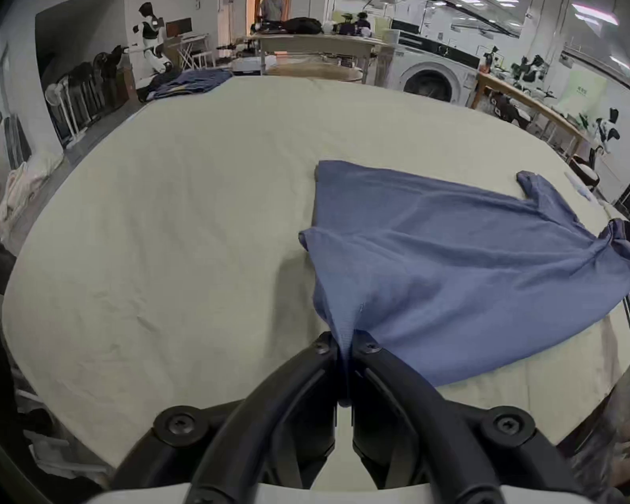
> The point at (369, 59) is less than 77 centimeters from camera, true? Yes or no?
No.
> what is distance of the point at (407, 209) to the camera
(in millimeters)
Roughly 245 millimeters.
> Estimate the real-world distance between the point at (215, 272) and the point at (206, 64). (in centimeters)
Roughly 464.6 centimeters.
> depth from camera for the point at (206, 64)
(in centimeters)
Roughly 283.7 centimeters.
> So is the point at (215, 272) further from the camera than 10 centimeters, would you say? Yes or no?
Yes.
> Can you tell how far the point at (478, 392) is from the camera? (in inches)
Roughly 6.4 inches.
